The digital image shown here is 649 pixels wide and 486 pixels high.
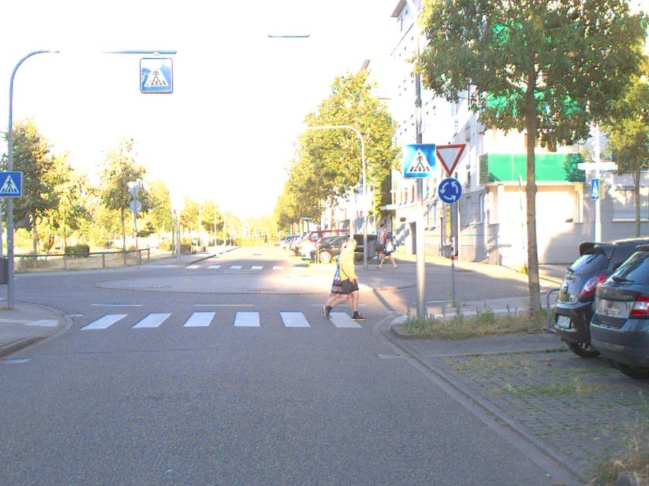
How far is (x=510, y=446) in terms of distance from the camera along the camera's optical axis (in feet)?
28.0

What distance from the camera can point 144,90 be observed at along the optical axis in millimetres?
26236

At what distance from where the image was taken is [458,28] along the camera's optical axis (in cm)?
1979

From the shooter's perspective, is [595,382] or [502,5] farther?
[502,5]

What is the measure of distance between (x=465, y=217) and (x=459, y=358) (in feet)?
137

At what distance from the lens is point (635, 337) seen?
10.9 m

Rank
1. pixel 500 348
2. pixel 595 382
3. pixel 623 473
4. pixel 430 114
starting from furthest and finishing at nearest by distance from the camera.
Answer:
pixel 430 114 → pixel 500 348 → pixel 595 382 → pixel 623 473

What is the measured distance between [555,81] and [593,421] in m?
10.5

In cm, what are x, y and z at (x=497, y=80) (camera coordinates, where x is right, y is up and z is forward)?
(282, 253, 1770)

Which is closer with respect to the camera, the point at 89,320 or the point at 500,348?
the point at 500,348

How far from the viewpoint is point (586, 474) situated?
24.0ft

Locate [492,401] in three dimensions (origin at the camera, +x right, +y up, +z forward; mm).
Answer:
(1674, -1504, 10803)

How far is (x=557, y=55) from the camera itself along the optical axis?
17.0m

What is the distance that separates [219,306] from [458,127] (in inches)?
1296

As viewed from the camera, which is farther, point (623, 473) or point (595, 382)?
point (595, 382)

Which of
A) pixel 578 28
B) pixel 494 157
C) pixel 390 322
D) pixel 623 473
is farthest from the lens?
pixel 494 157

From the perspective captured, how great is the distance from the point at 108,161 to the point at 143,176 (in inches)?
78.2

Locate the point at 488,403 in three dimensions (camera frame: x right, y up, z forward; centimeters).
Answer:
(161, -150, 1063)

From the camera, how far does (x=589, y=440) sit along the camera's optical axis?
8.45 m

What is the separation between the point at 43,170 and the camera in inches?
1882

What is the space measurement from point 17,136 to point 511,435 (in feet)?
139

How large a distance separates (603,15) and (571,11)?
67cm

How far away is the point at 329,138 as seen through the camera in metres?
52.6
